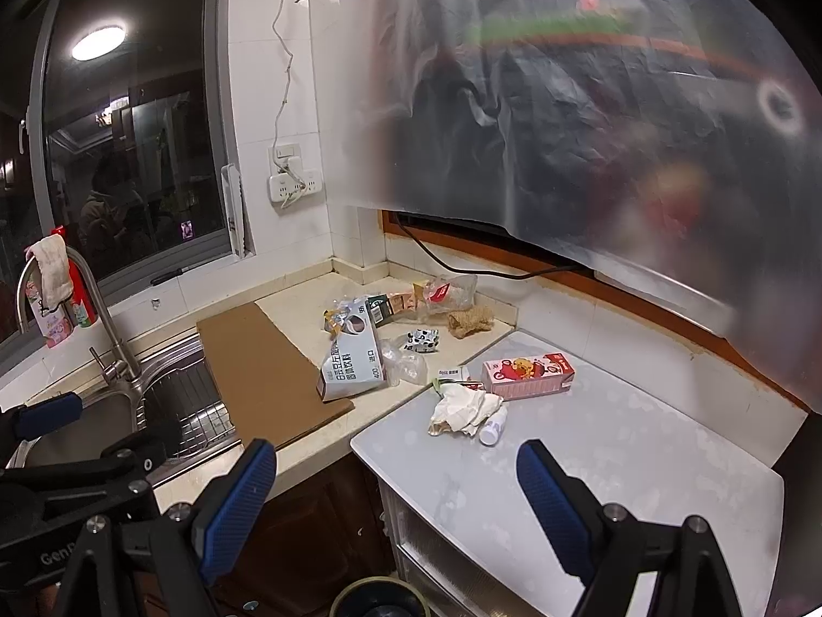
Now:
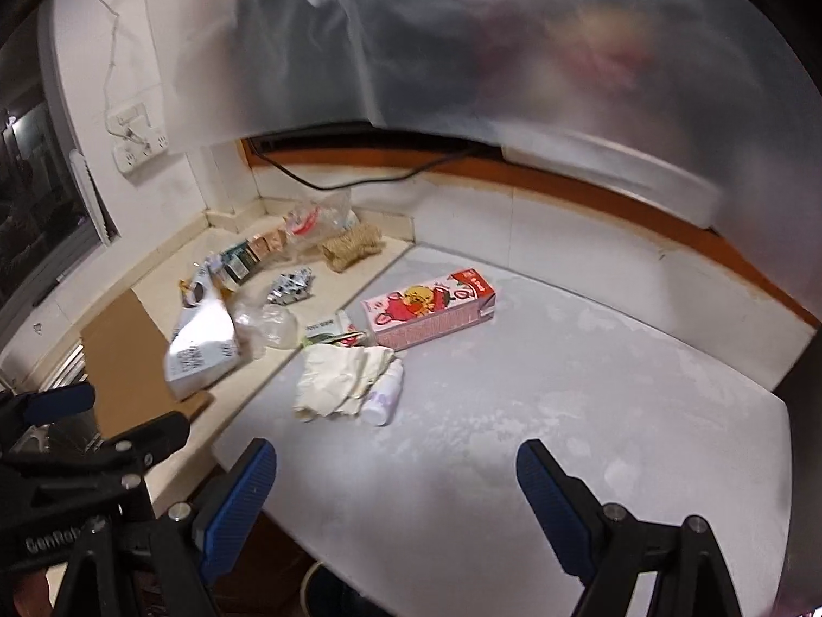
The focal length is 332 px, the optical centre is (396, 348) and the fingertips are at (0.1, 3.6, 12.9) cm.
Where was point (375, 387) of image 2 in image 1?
[490, 419]
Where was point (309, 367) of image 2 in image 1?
[445, 398]
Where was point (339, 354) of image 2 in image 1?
[467, 393]
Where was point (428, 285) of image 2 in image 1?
[530, 359]
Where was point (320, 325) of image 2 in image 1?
[449, 372]
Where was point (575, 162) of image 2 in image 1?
[641, 288]
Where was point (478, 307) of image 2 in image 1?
[561, 380]
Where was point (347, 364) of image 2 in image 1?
[473, 400]
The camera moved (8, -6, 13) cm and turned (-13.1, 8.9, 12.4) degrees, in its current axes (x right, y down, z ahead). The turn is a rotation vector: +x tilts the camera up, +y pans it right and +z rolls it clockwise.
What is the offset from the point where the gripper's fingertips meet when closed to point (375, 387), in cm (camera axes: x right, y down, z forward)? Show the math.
Same point in image 1: (490, 419)
Lens distortion: too large to triangulate
Depth by eye ≈ 29.2 cm
Right of the camera = (x − centre x) × depth ÷ focal length = (375 − 396) × 29.2 ÷ 332 = -1.8 cm
Down from the camera = (y − centre y) × depth ÷ focal length = (387 − 348) × 29.2 ÷ 332 = 3.4 cm
Offset = (right, down, depth) − fingertips = (-1.8, 3.4, 29.2) − (0.1, 3.6, 12.9) = (-1.9, -0.2, 16.3) cm
Between the fingers? no
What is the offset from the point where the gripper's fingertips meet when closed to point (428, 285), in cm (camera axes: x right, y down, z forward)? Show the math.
Same point in image 1: (530, 359)
Lens distortion: too large to triangulate
Depth by eye ≈ 35.7 cm
Right of the camera ≈ 3.6 cm
Down from the camera ≈ -6.9 cm
Offset = (right, down, depth) − fingertips = (3.6, -6.9, 35.7) − (0.1, 3.6, 12.9) = (3.5, -10.5, 22.8) cm
Between the fingers? no
